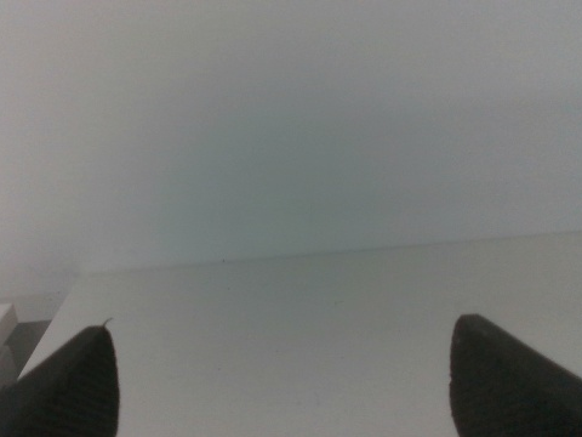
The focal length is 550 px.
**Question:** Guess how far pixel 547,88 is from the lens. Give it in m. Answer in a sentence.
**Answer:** Pixel 547,88 appears at a camera distance of 0.617 m.

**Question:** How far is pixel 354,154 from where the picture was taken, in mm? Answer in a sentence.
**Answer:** The depth of pixel 354,154 is 628 mm.

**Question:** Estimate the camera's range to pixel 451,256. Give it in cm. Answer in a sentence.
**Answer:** Along the camera's viewing axis, pixel 451,256 is 63.0 cm out.

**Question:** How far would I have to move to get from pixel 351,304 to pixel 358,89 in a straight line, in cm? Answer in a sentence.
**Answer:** The actual distance between pixel 351,304 and pixel 358,89 is close to 23.2 cm.

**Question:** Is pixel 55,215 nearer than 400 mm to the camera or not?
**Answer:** no

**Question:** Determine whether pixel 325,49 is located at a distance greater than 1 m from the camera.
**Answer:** no

